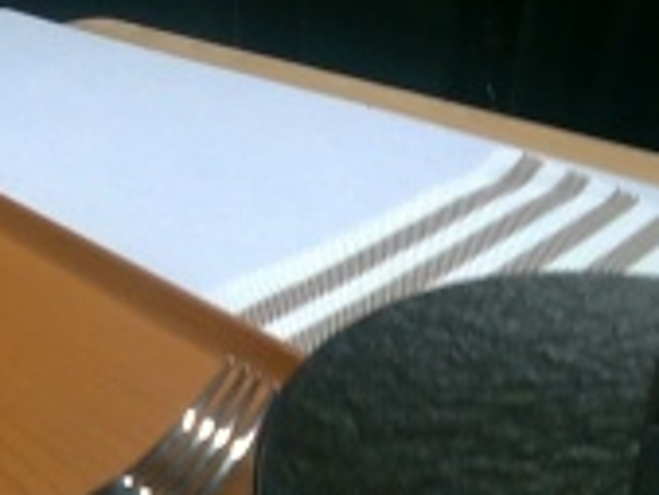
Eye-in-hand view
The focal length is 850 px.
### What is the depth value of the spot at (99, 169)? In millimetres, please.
Approx. 407 mm.

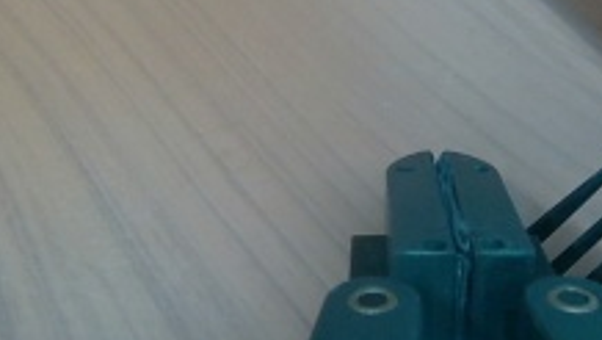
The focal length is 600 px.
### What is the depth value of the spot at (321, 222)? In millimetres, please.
Approx. 116 mm.

